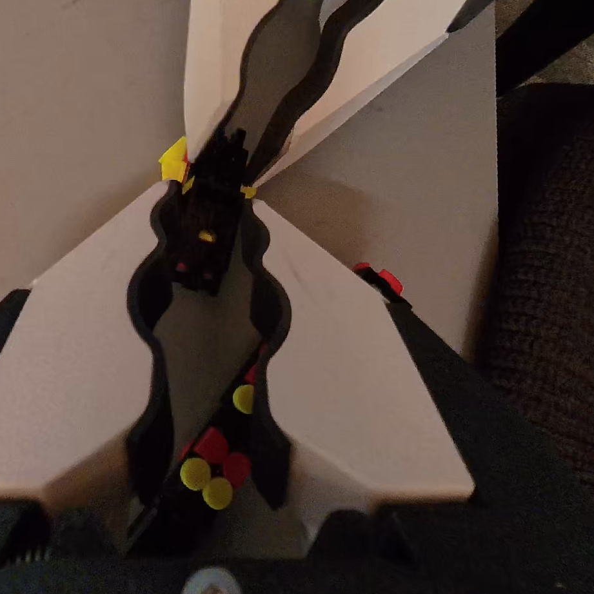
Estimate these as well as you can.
1. Point <364, 210> is how far from the camera?
19.2 cm
2. Going by depth from the camera, is point <276, 200> the nearer one relative to point <149, 380>?
nope
3. For this image, is point <398, 375> less than 20 cm away from the camera?
yep
4. Which is nearer to us in this shot, point <550, 139> or point <221, 202>?
point <221, 202>
5. how far away is point <276, 200> from point <149, 380>
10.9 cm
6. Point <46, 316>: less than 5.4 cm from camera?
nope
7. Distance from point <46, 316> to point <398, 375>?
5.9 cm
